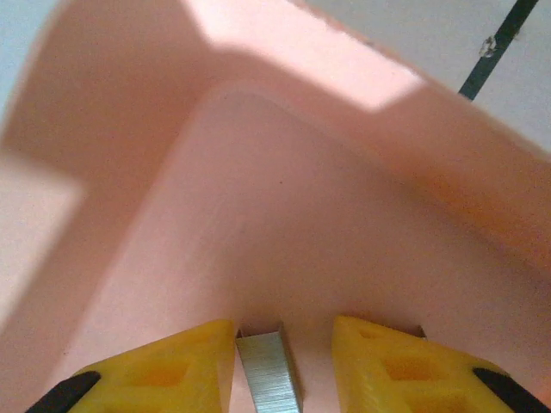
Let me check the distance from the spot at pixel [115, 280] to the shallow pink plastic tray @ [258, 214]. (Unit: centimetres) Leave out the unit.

4.8

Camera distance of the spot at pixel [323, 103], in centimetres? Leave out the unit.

8.2

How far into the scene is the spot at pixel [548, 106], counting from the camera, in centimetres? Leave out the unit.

7.7

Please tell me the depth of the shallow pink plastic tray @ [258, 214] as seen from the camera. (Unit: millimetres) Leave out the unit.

90

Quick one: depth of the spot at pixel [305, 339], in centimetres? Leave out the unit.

9.5

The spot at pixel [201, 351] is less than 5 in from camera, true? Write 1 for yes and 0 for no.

1

